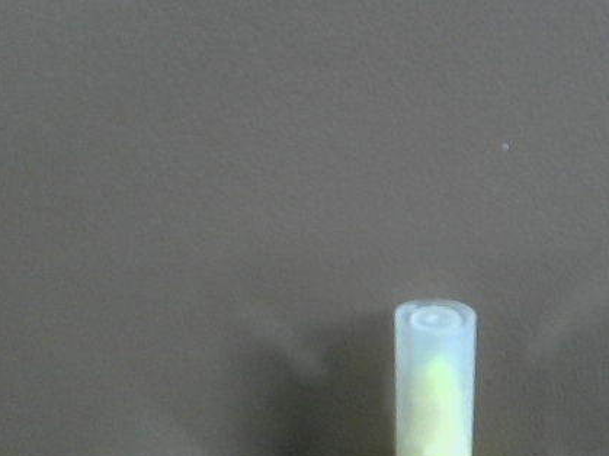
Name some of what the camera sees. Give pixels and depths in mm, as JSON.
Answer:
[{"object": "yellow pen", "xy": [436, 423], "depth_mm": 130}]

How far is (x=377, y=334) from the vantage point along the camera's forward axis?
0.463 feet

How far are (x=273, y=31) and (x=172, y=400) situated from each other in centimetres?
7.9

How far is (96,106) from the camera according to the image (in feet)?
0.422

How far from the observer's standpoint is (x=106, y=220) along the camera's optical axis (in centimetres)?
13.5

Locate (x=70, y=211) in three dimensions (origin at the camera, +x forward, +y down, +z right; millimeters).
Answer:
(135, -3, -45)

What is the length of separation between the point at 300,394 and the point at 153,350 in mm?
32

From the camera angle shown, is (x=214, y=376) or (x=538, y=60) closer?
(x=538, y=60)

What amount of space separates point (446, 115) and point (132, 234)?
0.216ft

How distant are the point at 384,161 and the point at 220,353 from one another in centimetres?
5.3

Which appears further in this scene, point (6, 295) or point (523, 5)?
point (6, 295)

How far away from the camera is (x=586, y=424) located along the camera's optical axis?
0.146 metres

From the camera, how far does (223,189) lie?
0.133 m

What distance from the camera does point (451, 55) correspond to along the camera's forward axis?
0.123 m

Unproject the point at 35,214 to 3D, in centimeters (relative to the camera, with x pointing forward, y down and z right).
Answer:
(13.6, -0.3, -5.2)

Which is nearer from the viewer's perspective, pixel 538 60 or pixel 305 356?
pixel 538 60

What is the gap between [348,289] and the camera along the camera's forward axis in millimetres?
138

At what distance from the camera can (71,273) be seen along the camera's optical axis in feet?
0.457
